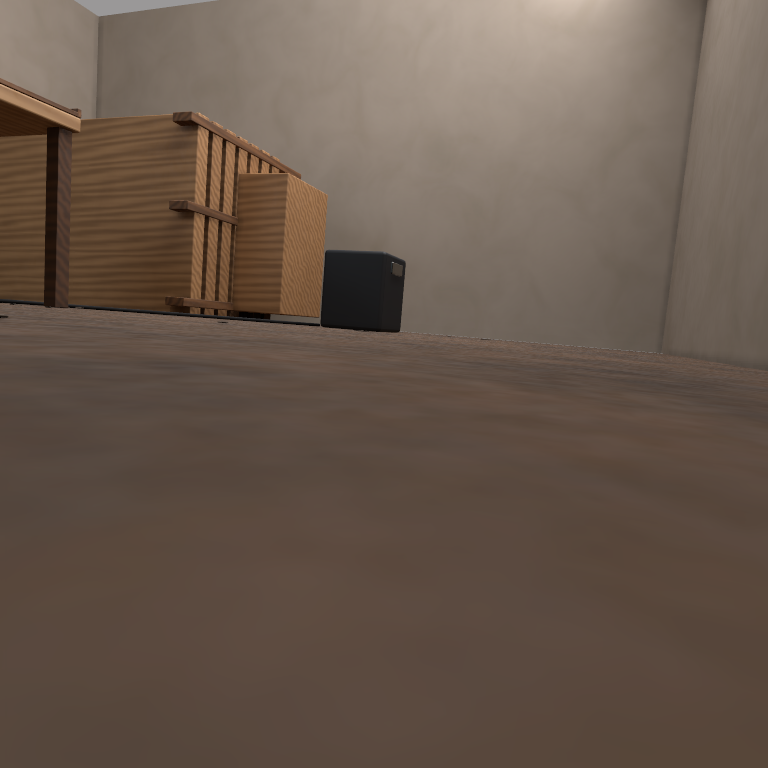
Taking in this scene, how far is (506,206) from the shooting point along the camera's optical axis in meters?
3.965

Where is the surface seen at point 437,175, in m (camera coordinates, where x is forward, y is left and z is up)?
(4.115, -0.387, 1.509)

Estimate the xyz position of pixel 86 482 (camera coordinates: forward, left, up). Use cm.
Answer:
(12.2, 6.4, -2.1)

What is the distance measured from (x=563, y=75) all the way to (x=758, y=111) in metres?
2.217

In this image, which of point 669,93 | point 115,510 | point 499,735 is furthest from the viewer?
point 669,93

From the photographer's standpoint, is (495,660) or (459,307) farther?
(459,307)

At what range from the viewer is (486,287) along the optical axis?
4.051m

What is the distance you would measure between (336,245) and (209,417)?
4.365 metres

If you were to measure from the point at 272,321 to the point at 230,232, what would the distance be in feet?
2.830

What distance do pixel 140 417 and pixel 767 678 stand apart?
7.28 inches

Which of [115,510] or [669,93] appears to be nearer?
[115,510]

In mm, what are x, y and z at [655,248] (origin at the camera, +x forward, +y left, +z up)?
(3665, -1751, 874)

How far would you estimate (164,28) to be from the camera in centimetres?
482.2

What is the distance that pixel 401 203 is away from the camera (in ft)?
13.848

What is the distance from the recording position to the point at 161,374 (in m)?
0.327

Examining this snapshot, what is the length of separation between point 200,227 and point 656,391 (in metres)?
3.172

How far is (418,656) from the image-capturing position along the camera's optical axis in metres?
0.067

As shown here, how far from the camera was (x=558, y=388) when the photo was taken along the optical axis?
0.447m

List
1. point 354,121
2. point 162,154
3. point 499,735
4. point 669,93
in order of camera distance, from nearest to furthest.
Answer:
point 499,735, point 162,154, point 669,93, point 354,121

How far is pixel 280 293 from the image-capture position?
349.2cm

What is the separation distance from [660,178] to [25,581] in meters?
4.205

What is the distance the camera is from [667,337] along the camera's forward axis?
3480 mm

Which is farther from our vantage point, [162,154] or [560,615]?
[162,154]
